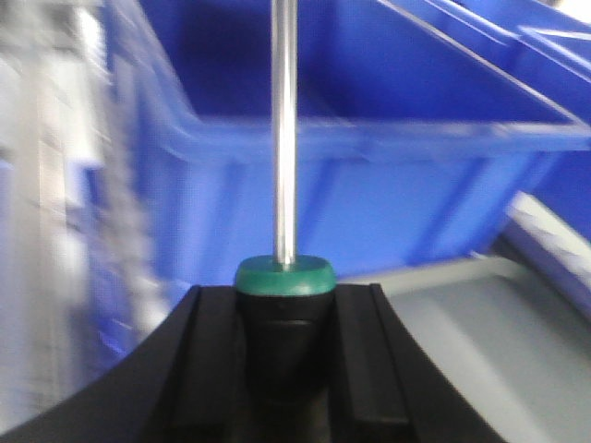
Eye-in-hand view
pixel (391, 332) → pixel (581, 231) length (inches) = 22.7
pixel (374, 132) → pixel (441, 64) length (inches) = 10.3
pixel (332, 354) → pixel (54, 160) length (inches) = 16.1
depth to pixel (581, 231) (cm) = 55.6
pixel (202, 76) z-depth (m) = 0.670
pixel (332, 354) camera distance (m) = 0.098
